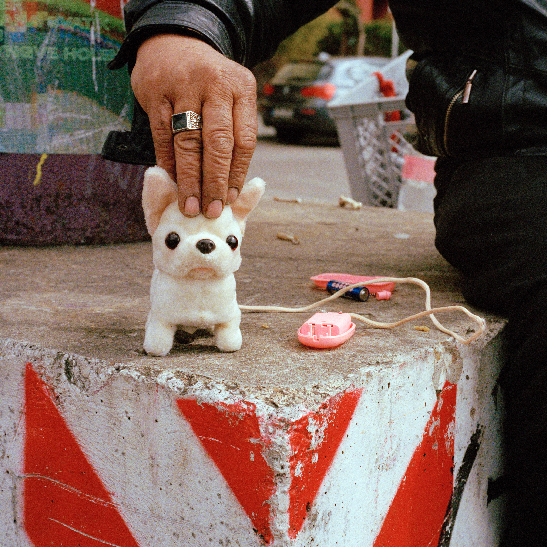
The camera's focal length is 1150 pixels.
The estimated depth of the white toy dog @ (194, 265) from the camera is 41.0 in.
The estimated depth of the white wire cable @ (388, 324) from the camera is 46.8 in.
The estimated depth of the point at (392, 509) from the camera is 42.5 in.
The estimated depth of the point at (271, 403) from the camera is 38.2 in.
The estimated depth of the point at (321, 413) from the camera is 38.5 in.
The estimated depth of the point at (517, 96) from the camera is 49.3 in.
